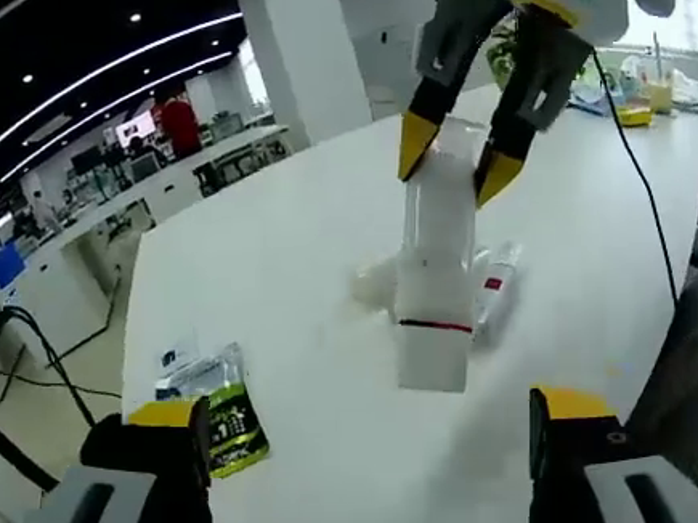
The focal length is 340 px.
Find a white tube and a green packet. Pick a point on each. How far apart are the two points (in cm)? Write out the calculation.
White tube: at (434, 265), depth ≈ 18.1 cm
Green packet: at (215, 377), depth ≈ 31.3 cm
Offset across the image ≈ 23.5 cm
Depth offset = 31.3 − 18.1 = 13.2 cm
Straight-line distance = √(offset across the image² + depth offset²) = √(23.5² + 13.2²) = 27.0 cm
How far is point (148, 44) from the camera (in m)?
3.418
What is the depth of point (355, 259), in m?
0.448
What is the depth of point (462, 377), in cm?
16.4
